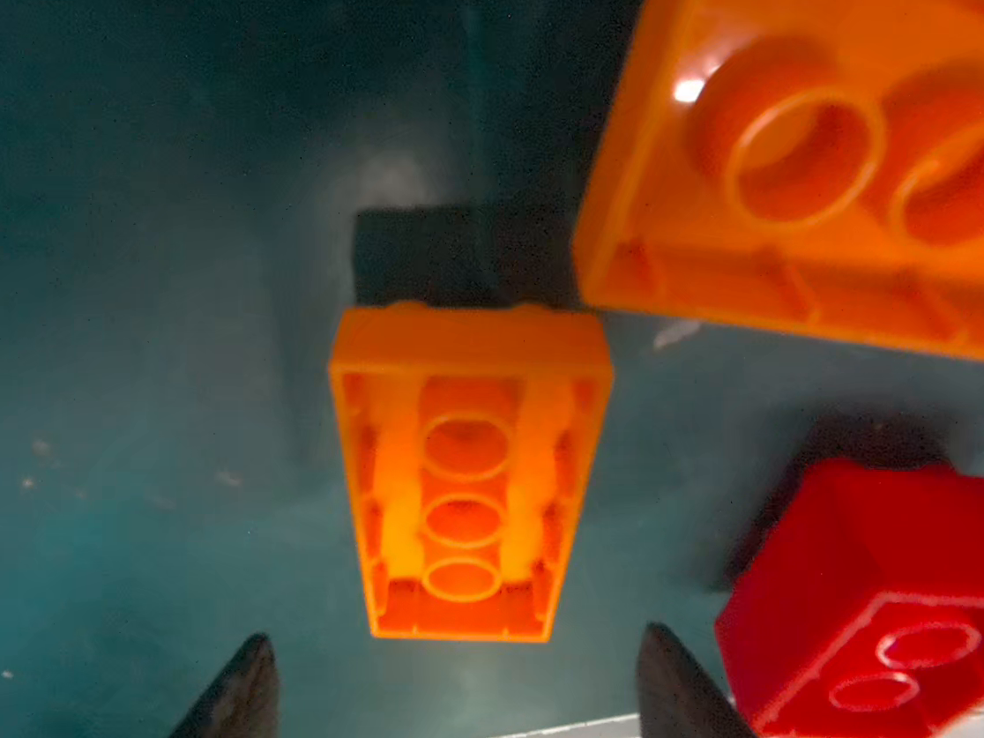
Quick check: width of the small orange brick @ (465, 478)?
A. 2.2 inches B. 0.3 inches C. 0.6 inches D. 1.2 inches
D.
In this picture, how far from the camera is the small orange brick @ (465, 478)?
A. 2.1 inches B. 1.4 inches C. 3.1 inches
C.
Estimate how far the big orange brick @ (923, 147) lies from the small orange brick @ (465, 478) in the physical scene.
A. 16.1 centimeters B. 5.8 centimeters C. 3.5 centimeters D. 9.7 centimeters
B.
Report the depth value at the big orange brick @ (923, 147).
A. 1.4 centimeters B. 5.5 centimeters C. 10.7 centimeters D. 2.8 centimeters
B.
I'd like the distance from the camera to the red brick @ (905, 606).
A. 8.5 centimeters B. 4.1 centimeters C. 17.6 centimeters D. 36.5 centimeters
A.
